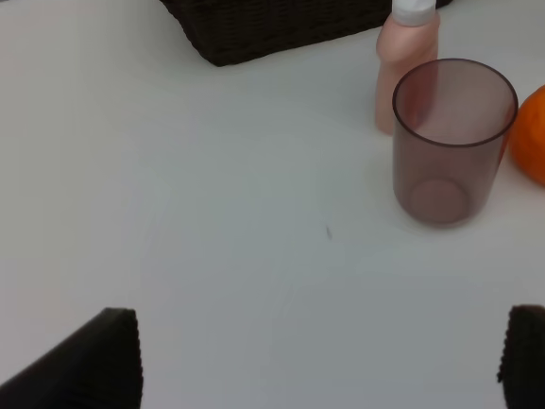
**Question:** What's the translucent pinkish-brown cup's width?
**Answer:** 6.5 cm.

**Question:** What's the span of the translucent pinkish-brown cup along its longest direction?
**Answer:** 10.8 cm.

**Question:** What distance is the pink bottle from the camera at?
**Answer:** 38.4 cm.

